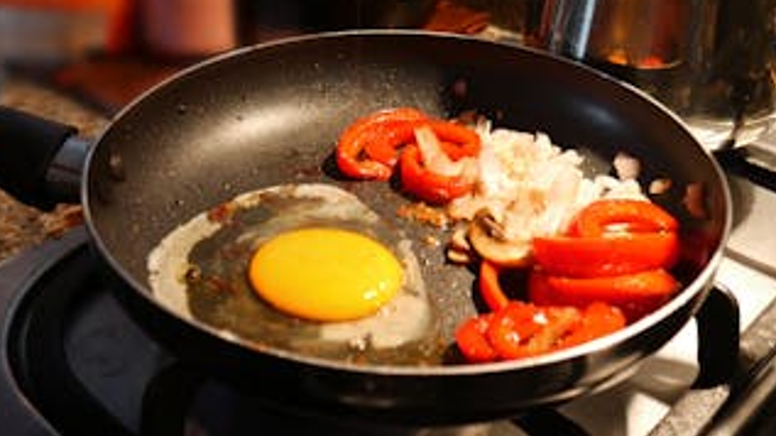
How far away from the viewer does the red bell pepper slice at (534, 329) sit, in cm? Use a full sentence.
The range from the camera to the red bell pepper slice at (534, 329) is 63.1 cm.
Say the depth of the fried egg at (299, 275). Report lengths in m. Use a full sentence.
The fried egg at (299, 275) lies at roughly 0.666 m from the camera.
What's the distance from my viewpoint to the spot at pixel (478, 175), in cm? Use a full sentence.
In this image, the depth of the spot at pixel (478, 175) is roughly 73.3 cm.
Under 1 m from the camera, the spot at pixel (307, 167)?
Yes
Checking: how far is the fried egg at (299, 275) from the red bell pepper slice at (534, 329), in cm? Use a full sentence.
The straight-line distance between the fried egg at (299, 275) and the red bell pepper slice at (534, 329) is 10.6 cm.
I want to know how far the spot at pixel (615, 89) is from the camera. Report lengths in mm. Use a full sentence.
The depth of the spot at pixel (615, 89) is 743 mm.
